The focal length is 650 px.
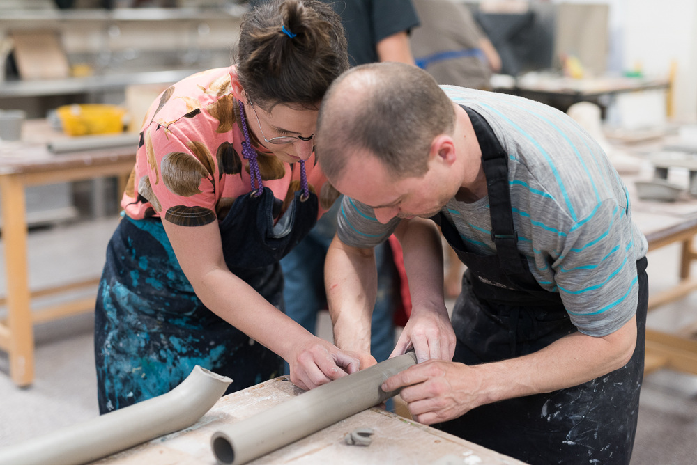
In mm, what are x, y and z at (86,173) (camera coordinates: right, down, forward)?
(-1052, -237, 2594)

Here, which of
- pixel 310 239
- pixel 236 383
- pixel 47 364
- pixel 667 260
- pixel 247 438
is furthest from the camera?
pixel 667 260

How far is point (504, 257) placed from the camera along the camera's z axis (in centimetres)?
111

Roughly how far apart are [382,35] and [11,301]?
183 centimetres

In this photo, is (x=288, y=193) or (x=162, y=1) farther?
(x=162, y=1)

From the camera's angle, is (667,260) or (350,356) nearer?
(350,356)

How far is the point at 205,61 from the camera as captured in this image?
19.3 feet

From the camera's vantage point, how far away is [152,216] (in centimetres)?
139

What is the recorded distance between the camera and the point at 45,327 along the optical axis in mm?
3256

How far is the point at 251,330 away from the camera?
4.05ft

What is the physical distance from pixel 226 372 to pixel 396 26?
1138 mm

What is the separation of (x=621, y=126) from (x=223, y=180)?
8.66 ft

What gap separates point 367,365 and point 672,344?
1.92 metres

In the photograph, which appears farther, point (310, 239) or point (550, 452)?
point (310, 239)

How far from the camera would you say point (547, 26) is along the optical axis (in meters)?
5.84

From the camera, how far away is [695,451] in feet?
7.48

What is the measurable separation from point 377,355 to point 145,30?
4.45 meters

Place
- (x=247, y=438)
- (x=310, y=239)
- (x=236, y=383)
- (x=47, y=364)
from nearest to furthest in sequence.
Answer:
(x=247, y=438)
(x=236, y=383)
(x=310, y=239)
(x=47, y=364)

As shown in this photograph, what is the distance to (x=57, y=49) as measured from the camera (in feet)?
16.1

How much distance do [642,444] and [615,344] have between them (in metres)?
1.51

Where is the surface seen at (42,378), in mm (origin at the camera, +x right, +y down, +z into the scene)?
(-1304, 623, 2754)

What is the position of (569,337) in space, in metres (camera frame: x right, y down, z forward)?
(0.37, 0.18, 1.10)

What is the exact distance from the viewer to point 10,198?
246 cm
